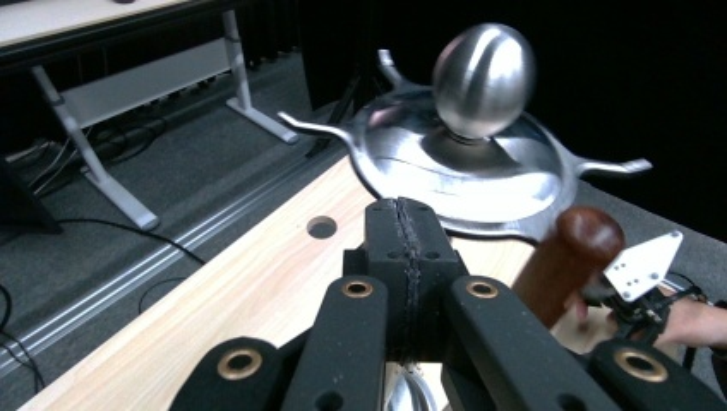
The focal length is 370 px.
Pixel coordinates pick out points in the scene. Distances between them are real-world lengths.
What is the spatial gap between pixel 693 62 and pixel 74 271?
81.79 inches

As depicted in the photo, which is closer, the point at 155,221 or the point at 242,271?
the point at 242,271

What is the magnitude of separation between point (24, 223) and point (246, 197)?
73.1cm

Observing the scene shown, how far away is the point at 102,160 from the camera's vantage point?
1.68 metres

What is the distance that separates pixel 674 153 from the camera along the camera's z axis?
3.975 ft

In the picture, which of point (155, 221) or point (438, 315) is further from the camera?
point (155, 221)

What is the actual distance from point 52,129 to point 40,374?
1.20 meters

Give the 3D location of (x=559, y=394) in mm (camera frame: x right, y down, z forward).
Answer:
(25, 24, 48)

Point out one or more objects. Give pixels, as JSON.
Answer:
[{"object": "ball knob", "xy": [482, 79]}]

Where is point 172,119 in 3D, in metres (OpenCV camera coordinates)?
(-0.994, -0.452, 1.925)

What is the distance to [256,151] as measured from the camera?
178.6 centimetres

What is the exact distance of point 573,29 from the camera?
1.18 m

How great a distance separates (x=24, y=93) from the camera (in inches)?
62.92

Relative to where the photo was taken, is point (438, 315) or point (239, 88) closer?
point (438, 315)

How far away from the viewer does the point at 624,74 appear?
1.17 meters

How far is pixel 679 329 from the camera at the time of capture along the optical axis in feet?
1.33

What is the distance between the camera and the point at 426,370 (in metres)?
0.47

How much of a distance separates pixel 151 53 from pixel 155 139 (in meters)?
0.40
